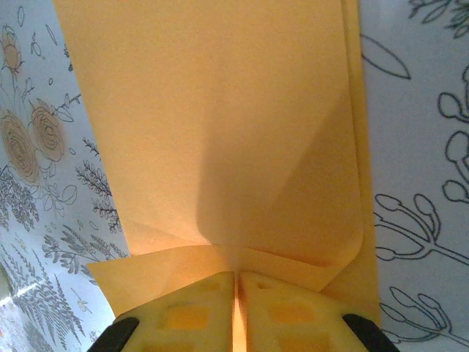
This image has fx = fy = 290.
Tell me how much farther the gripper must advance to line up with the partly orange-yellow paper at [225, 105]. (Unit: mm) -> 6 mm
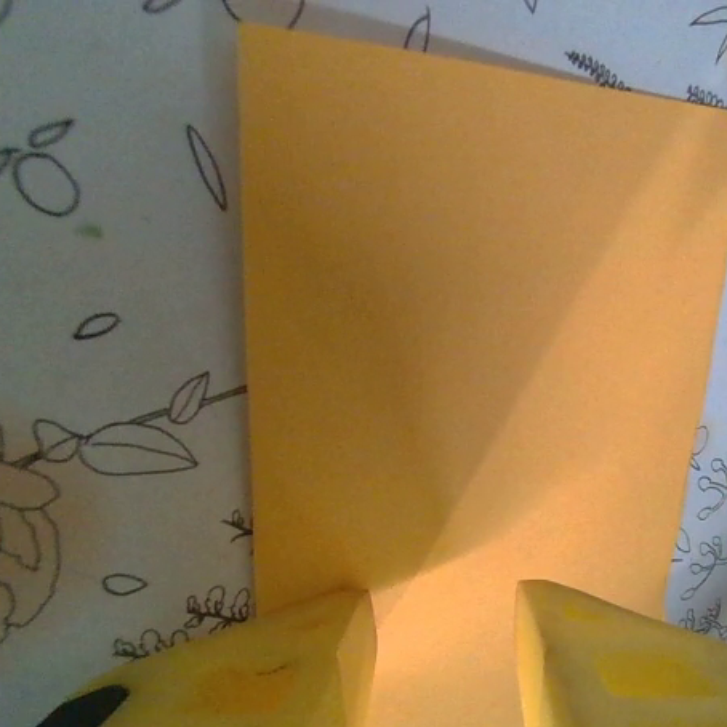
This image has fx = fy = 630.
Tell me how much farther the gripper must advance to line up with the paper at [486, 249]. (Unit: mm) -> 17 mm
